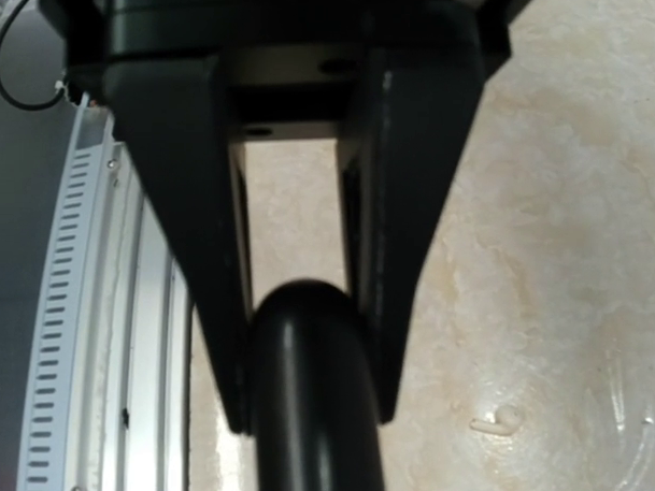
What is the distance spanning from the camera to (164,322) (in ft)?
1.272

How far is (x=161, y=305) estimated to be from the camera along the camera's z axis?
0.394 m

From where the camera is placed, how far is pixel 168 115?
90 mm

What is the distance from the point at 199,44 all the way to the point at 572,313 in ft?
1.107

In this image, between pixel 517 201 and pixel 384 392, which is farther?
pixel 517 201

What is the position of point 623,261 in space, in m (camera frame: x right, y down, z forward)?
(0.214, 0.012, 0.369)

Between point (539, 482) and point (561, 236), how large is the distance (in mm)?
175

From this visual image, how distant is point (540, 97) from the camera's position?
1.469ft

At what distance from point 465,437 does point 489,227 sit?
0.504ft

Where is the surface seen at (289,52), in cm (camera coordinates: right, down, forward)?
(-0.7, -3.4, 9.4)

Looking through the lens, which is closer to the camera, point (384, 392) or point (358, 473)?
point (358, 473)

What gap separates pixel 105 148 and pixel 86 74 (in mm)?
414

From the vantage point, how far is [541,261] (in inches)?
14.85

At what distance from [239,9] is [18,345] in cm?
39.9

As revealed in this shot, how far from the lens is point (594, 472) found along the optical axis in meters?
0.306

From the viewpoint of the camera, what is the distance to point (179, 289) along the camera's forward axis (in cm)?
40.0

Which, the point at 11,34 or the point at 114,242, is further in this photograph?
the point at 11,34

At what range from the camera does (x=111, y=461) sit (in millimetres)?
343

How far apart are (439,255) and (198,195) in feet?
1.024

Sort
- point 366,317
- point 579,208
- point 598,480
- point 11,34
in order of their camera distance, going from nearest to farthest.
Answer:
point 366,317 → point 598,480 → point 579,208 → point 11,34

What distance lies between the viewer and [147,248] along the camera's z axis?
1.375ft

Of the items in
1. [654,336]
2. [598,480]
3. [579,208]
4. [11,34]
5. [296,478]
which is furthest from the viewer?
[11,34]

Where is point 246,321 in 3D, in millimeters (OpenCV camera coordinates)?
(-16, 15, 106)
